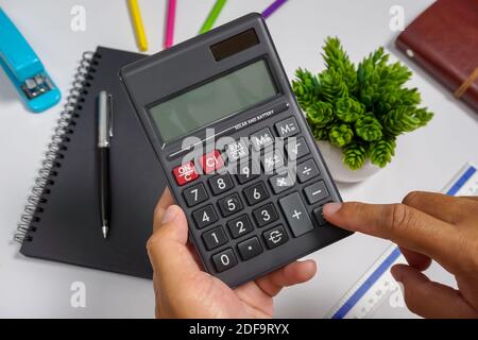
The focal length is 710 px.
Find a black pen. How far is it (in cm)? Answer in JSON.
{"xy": [104, 157], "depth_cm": 65.9}
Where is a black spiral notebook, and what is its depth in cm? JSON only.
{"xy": [79, 181], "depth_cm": 66.0}
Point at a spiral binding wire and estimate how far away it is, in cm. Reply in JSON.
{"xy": [56, 150], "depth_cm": 67.1}
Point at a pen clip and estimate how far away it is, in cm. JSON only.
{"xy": [109, 115], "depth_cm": 67.6}
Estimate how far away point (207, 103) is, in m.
0.561
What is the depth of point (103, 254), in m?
0.640
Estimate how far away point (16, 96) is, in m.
0.689
